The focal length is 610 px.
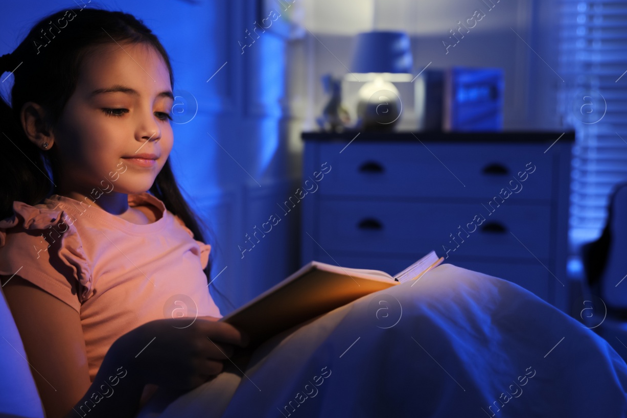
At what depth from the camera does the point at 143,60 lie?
905 mm

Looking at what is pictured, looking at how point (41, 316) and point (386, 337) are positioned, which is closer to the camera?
point (386, 337)

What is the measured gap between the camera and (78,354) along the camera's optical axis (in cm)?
74

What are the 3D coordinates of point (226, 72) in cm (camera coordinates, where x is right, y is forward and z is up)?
(-31, 214, 49)

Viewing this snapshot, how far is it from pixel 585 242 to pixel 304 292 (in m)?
1.94

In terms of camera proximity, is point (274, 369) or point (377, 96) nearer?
point (274, 369)

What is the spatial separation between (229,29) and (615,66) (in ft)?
6.36

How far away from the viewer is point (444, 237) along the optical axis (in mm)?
2543

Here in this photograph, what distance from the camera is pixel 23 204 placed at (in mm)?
787

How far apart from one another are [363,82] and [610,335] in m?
1.70

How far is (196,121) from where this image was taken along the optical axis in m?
1.87

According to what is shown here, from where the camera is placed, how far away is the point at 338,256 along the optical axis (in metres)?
2.66

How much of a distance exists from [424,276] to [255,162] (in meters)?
1.77

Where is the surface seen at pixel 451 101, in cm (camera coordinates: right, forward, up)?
(64, 285, 50)

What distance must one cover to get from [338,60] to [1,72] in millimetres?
2505

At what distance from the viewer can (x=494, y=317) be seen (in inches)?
26.6

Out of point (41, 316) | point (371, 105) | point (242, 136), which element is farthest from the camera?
point (371, 105)

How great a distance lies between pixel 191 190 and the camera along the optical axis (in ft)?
6.05

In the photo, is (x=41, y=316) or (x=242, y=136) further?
(x=242, y=136)

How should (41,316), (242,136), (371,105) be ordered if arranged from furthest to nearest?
(371,105)
(242,136)
(41,316)

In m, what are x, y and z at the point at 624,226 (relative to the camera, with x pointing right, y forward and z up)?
(1.04, 2.09, -0.06)

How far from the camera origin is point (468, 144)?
98.7 inches

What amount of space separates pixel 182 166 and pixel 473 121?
64.2 inches
